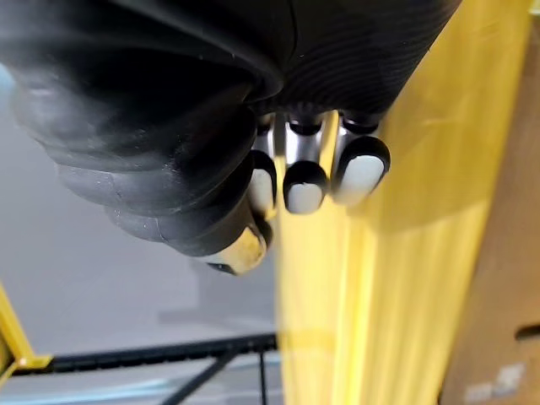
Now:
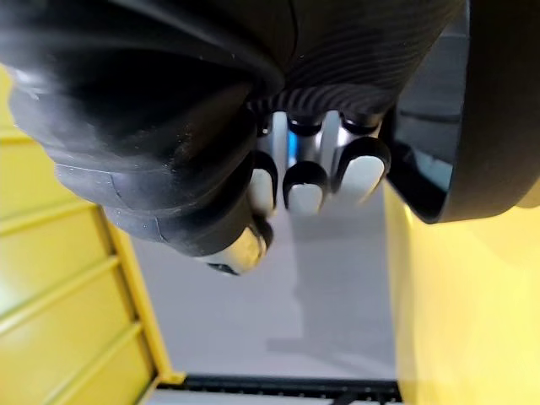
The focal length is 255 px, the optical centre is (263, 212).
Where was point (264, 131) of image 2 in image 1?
on the gripper
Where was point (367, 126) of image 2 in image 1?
on the gripper
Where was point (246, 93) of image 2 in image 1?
on the gripper
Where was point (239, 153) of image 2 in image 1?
on the gripper
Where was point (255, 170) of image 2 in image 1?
on the gripper
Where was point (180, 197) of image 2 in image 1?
on the gripper
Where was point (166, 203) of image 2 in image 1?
on the gripper
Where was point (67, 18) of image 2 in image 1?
on the gripper
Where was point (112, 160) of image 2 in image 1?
on the gripper
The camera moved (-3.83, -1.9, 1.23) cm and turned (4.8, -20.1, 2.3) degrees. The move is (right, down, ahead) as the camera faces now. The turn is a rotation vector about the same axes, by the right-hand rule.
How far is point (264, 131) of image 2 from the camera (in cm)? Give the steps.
Match in image 1: it moves with the camera, so can't triangulate
Depth by eye ≈ 10.3 cm
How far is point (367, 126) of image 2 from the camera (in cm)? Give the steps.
Match in image 1: it moves with the camera, so can't triangulate
Depth by eye ≈ 10.1 cm
